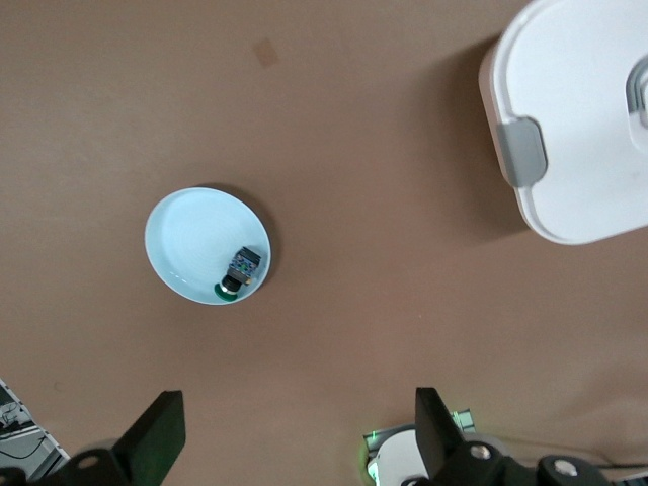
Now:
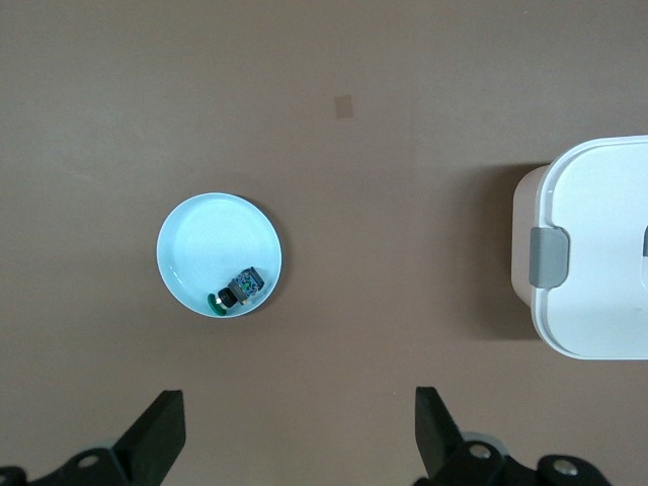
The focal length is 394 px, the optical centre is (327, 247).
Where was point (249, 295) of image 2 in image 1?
[250, 274]
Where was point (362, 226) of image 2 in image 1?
[332, 171]
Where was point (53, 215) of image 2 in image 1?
[49, 261]
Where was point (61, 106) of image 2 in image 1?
[2, 159]
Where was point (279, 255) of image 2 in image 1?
[263, 228]
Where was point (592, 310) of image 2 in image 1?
[585, 190]
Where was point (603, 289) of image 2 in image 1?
[592, 164]
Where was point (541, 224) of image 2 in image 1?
[503, 118]
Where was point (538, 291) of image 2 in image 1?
[520, 190]
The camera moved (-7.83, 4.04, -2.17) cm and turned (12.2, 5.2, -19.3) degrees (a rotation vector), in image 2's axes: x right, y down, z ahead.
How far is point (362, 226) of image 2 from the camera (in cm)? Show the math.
Match in image 1: (332, 171)
Lens distortion: small
With the camera's turn undone = (332, 171) rotated by (-12.2, -5.2, 19.3) degrees = (307, 254)
Parallax in x = 307 − 362 = -55 px
Pixels from centre = 307 − 327 = -20 px
Depth = (focal length × move right − pixels from centre × move ahead) ÷ parallax = (394 × (-7.83) − (-20) × (-2.17)) ÷ (-55) = (-3085.02 − 43.4) ÷ (-55) = -3128.42 ÷ (-55) = 56.9 cm
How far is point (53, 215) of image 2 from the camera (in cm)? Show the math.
Match in image 1: (49, 261)
Lens distortion: small
With the camera's turn undone = (49, 261) rotated by (-12.2, -5.2, 19.3) degrees = (-12, 241)
Parallax in x = -12 − 53 = -65 px
Pixels from centre = -12 − 327 = -339 px
Depth = (focal length × move right − pixels from centre × move ahead) ÷ parallax = (394 × (-7.83) − (-339) × (-2.17)) ÷ (-65) = (-3085.02 − 735.63) ÷ (-65) = -3820.65 ÷ (-65) = 58.8 cm
